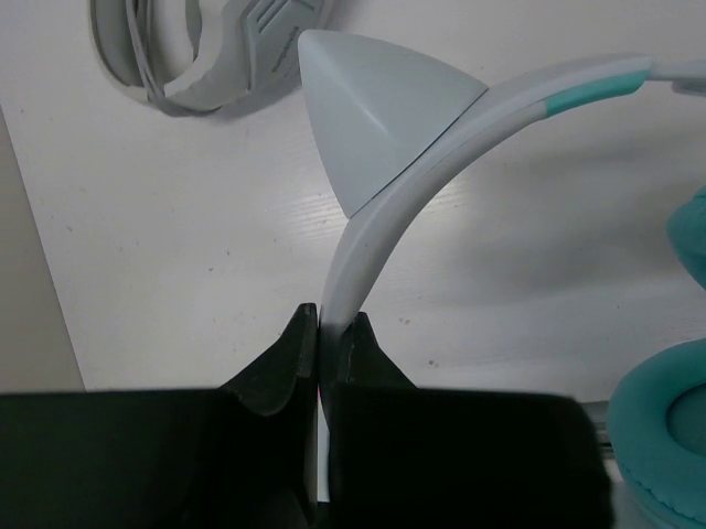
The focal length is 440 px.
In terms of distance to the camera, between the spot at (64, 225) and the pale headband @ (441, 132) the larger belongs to the spot at (64, 225).
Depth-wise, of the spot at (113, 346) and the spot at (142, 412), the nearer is the spot at (142, 412).
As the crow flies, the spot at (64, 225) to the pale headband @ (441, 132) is 49.1 centimetres.
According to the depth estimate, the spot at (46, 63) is 43.8 centimetres from the camera.
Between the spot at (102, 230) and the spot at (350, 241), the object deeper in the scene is the spot at (102, 230).
